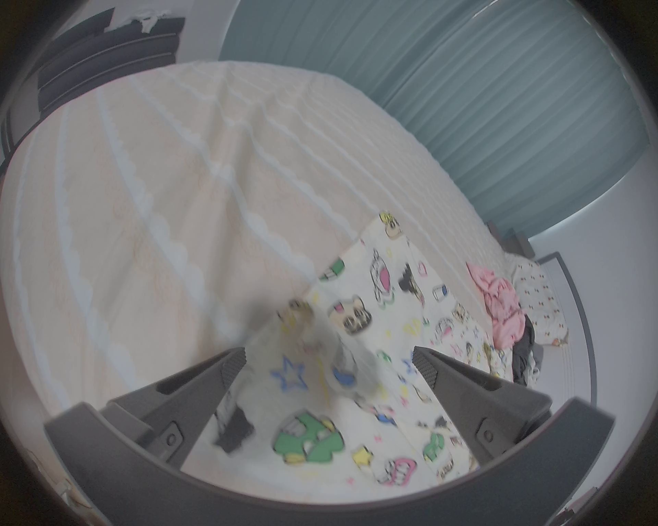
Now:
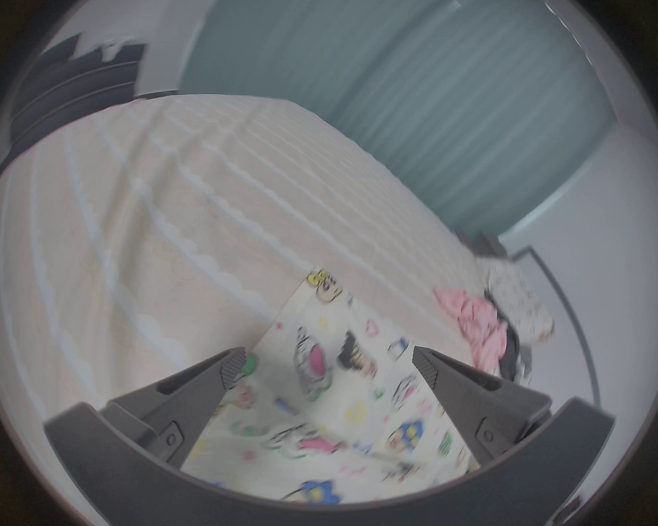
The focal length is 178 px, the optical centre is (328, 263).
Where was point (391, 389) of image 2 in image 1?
[434, 322]
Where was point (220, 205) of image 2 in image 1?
[306, 150]
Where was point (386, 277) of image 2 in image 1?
[430, 237]
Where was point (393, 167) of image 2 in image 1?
[434, 151]
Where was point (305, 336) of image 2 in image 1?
[378, 256]
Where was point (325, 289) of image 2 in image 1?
[392, 227]
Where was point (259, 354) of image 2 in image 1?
[345, 261]
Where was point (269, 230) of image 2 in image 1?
[346, 176]
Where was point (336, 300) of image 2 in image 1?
[399, 239]
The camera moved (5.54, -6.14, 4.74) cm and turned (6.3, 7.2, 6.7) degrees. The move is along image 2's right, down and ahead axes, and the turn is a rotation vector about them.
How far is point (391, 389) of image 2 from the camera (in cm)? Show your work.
Same point in image 1: (434, 322)
Lens distortion: too large to triangulate
Depth by eye: about 17.8 cm
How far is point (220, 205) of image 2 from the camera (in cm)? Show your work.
Same point in image 1: (306, 150)
Lens distortion: too large to triangulate
Depth by eye: about 19.7 cm
